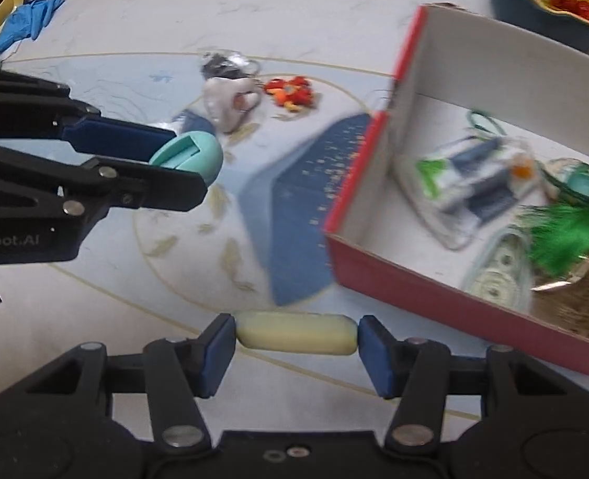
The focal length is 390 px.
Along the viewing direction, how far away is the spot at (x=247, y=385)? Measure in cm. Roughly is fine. 29 centimeters
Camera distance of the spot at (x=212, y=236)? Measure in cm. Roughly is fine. 34 centimeters
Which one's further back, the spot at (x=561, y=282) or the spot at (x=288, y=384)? The spot at (x=288, y=384)
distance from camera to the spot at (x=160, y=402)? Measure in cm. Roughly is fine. 7 centimeters
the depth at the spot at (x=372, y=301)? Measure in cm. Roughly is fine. 29 centimeters
